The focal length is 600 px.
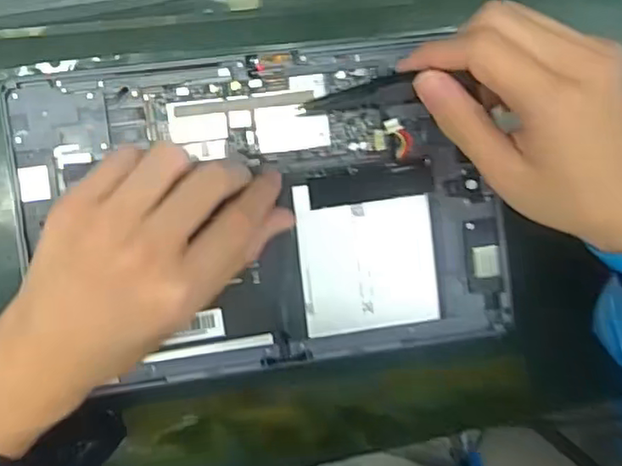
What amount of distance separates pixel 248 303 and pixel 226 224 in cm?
7.5

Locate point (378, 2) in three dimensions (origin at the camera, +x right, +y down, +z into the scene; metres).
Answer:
(0.042, -0.148, 0.378)

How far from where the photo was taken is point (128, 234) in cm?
22.9

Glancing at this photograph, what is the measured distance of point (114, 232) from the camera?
0.750ft

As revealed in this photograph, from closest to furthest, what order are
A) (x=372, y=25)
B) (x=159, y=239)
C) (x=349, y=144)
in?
(x=159, y=239), (x=349, y=144), (x=372, y=25)

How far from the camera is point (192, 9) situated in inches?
14.02

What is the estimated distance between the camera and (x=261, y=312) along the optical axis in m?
0.323

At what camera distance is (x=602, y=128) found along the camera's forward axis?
0.274 m

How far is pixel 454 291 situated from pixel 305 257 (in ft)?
0.286

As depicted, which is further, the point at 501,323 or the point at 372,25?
the point at 372,25

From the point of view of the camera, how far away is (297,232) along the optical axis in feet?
1.051

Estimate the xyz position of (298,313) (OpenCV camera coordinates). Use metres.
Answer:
(-0.008, 0.042, 0.326)

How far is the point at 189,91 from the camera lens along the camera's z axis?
0.302 meters

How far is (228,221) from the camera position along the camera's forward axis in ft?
0.850

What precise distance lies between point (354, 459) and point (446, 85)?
35.4cm

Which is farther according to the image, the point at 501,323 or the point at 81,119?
the point at 501,323

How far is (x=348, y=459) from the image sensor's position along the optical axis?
51.9 centimetres

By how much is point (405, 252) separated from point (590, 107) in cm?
11.6

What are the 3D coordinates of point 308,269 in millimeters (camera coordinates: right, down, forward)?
(-2, 19, 324)

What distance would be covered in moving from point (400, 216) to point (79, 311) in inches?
6.91

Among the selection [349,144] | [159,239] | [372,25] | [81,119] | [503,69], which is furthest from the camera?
[372,25]

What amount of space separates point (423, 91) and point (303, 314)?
132 mm

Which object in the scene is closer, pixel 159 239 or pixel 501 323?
pixel 159 239
